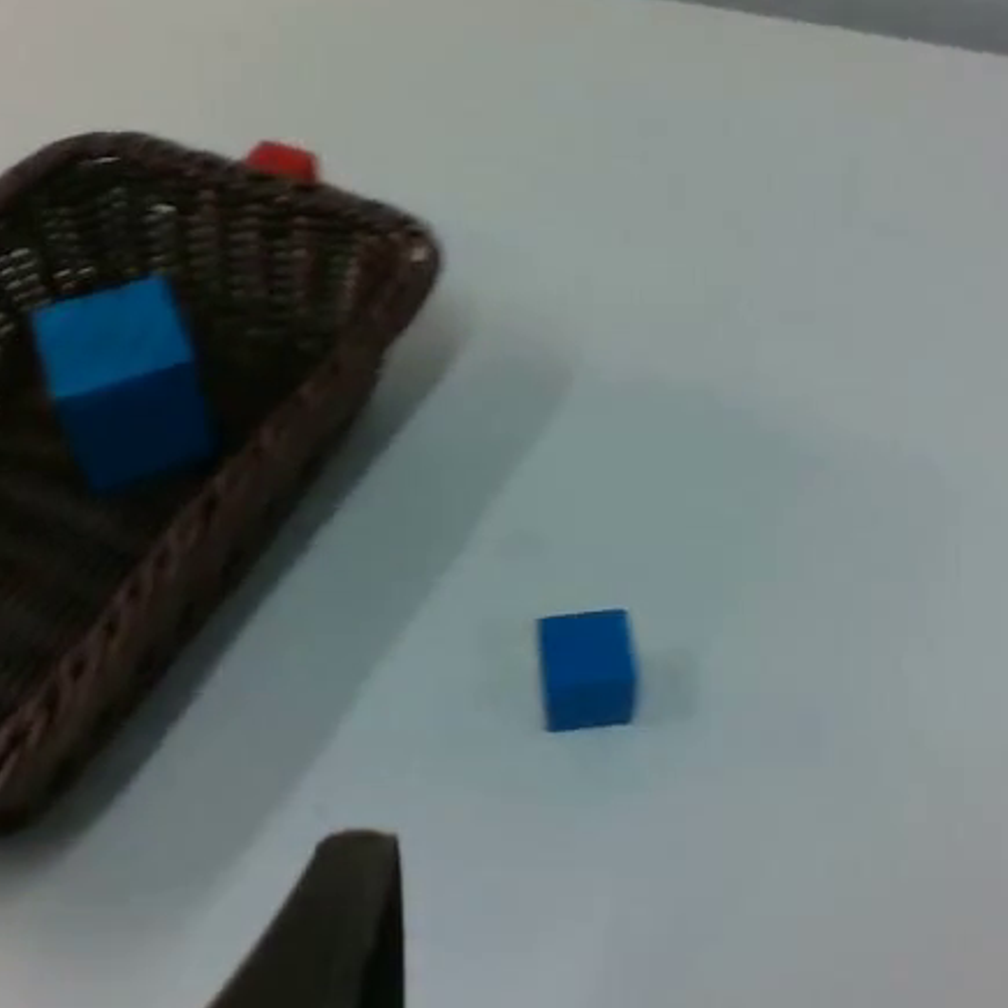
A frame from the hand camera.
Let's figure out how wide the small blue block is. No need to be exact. 1 inch
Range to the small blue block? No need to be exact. 17 inches
